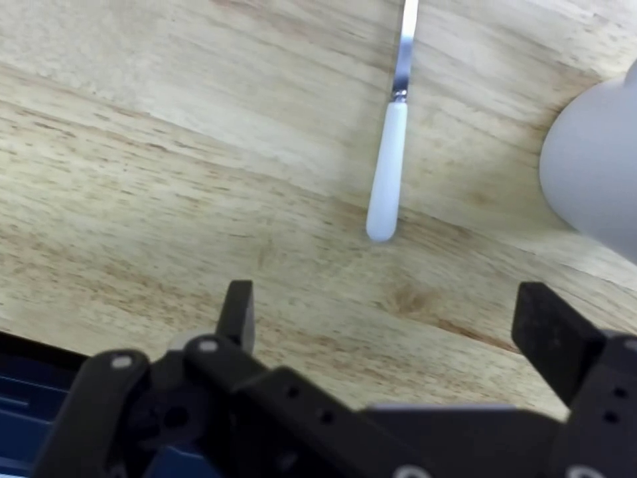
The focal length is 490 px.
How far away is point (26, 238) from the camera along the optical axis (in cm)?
21.4

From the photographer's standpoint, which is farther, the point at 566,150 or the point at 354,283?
the point at 354,283

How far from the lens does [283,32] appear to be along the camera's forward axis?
19.7 cm

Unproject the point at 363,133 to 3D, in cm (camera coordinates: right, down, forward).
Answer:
(1.9, -4.6, 21.3)

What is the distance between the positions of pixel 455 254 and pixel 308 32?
0.395 ft

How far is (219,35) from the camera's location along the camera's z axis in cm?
19.6

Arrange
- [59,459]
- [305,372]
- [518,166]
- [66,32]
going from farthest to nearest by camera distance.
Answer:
[305,372] → [518,166] → [66,32] → [59,459]

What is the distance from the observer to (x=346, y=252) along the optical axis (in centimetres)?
23.0

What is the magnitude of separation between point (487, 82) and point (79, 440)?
0.199m

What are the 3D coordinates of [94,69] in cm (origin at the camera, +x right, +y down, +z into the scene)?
(-9.1, -6.9, 19.5)

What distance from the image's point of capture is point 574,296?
9.77 inches

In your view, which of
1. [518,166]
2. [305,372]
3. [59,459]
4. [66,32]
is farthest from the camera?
[305,372]

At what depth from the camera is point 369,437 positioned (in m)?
0.077

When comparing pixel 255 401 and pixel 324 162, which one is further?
pixel 324 162

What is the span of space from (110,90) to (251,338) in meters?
0.123

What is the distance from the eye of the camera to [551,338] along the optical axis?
0.141 meters

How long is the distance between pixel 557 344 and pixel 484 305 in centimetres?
10.9

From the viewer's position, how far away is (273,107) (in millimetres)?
206

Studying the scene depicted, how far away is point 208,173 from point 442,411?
0.150m

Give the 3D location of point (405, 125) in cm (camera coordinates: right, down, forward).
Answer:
(3.7, -4.9, 21.0)

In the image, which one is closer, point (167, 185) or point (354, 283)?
point (167, 185)

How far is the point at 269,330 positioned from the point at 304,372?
3.0cm

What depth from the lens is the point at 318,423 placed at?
0.272ft
